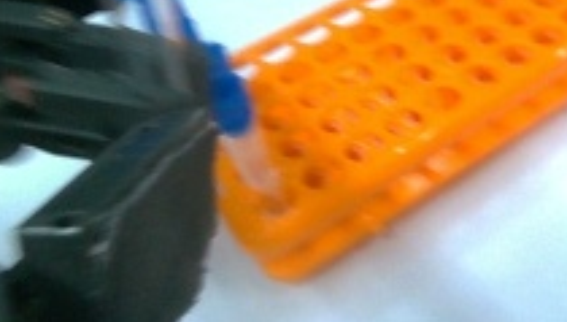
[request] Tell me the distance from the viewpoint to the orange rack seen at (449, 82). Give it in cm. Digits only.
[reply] 27.2
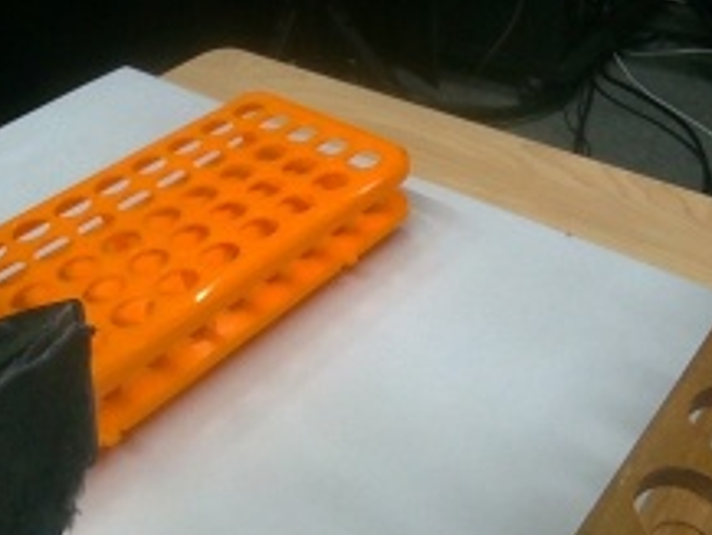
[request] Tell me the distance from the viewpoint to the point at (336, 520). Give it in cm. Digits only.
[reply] 25.9
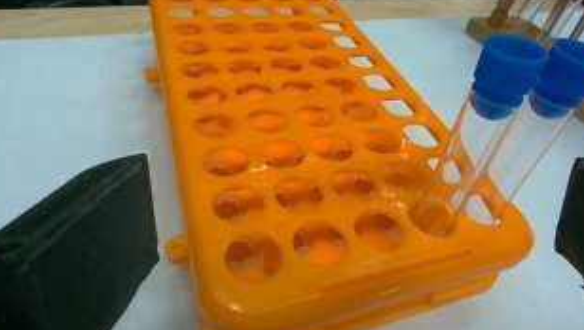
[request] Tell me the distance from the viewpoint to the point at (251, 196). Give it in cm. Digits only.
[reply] 15.3
